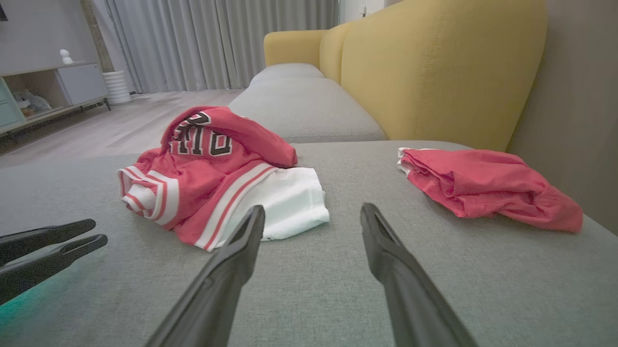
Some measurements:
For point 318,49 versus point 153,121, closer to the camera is point 153,121.
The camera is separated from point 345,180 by 32 centimeters.
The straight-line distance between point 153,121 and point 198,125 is 226 centimeters.
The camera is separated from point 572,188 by 51 centimeters.
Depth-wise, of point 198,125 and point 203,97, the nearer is point 198,125.
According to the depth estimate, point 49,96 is 197 centimeters from the camera.
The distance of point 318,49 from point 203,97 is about 151 centimeters.
